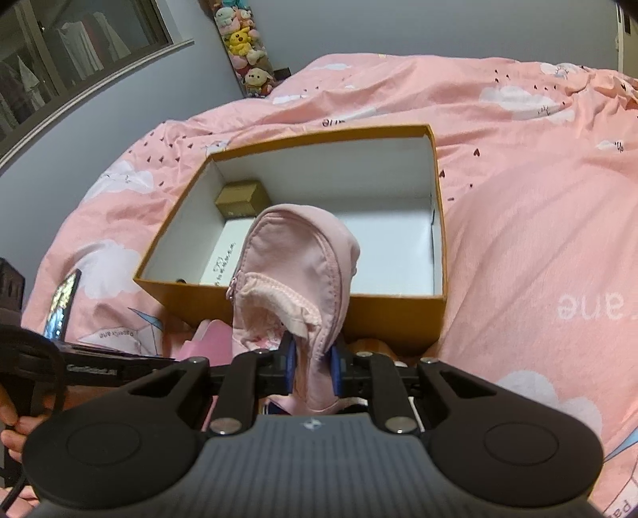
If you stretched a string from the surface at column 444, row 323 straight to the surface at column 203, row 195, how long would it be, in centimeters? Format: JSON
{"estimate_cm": 33.7}
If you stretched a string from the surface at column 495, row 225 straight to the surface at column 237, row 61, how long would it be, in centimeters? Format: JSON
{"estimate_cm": 215.4}
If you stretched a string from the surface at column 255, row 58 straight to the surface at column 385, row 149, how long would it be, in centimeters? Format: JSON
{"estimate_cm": 196.6}
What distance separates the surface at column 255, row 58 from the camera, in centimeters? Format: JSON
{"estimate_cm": 169.4}
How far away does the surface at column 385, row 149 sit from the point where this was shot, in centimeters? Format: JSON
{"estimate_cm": 32.7}
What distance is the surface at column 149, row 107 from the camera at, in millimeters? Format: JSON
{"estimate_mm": 1301}
